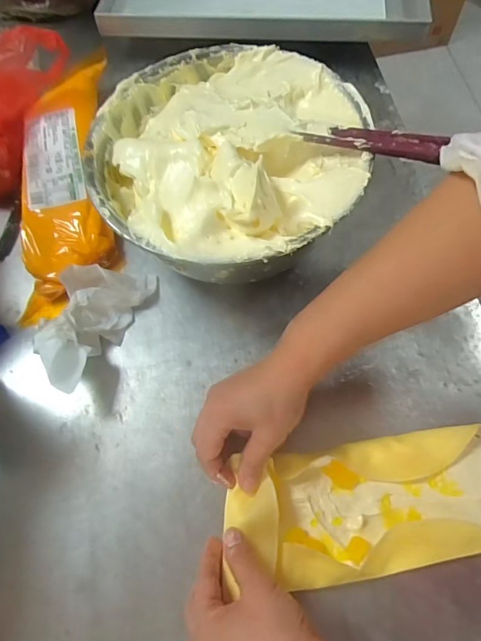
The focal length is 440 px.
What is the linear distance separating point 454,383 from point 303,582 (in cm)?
22.2

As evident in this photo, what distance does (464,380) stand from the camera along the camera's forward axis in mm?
415

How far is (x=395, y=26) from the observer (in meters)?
0.556

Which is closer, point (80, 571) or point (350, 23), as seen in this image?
point (80, 571)

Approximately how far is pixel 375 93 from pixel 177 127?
320 mm

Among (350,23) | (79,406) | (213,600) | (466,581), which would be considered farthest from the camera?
(350,23)

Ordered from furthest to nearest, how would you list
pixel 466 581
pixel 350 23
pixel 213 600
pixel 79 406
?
1. pixel 350 23
2. pixel 79 406
3. pixel 466 581
4. pixel 213 600

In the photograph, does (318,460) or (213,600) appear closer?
(213,600)

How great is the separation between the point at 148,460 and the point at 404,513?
22.4 cm

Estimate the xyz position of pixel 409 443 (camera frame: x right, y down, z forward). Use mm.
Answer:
(147, 108, 382)

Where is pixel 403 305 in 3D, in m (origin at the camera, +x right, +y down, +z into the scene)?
(0.116, -0.011, 0.311)

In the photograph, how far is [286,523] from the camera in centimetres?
35.8

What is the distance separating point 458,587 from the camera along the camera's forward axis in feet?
1.137

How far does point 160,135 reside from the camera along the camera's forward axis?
1.396 feet

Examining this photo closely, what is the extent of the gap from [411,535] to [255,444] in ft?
0.469

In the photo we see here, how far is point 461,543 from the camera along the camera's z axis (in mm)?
344

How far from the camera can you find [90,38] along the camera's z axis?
667mm

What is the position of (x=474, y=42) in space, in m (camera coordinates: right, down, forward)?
(0.857, -1.021, 1.607)

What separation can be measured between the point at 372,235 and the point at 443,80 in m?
1.415

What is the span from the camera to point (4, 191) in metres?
0.501

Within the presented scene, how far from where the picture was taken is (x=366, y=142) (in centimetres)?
39.0

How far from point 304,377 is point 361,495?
0.126 m
